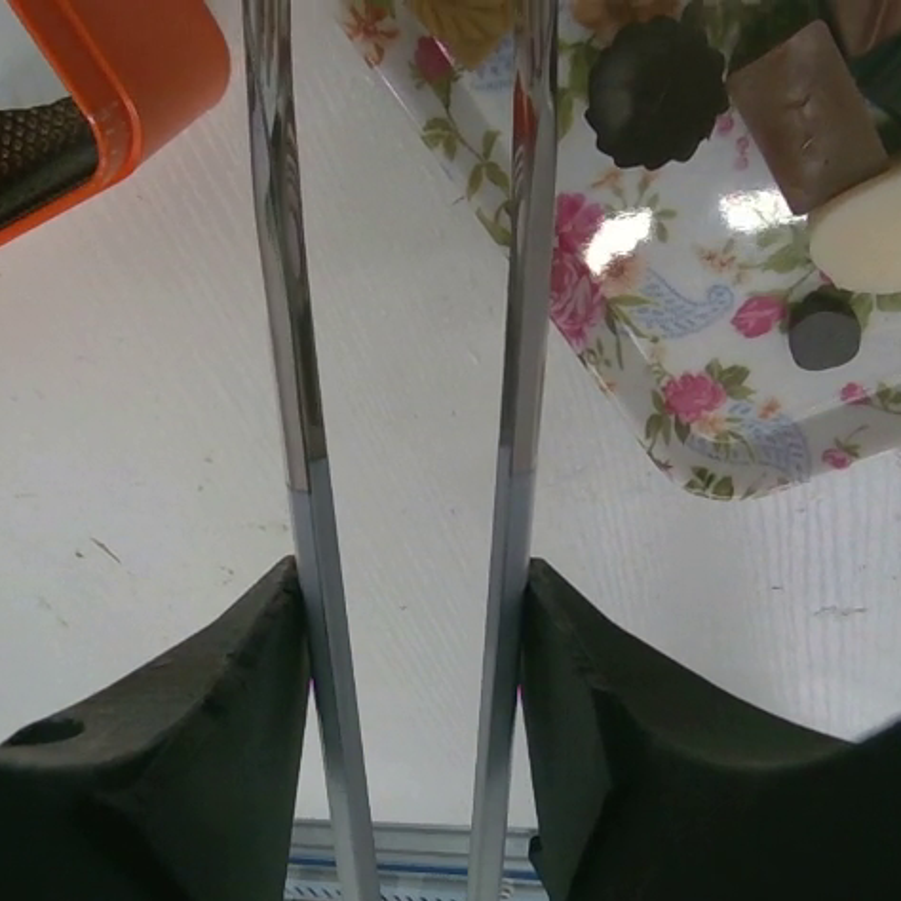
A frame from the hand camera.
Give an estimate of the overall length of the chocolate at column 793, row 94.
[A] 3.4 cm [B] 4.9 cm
[A]
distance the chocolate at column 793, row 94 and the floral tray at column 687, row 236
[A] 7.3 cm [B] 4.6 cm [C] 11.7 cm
[B]
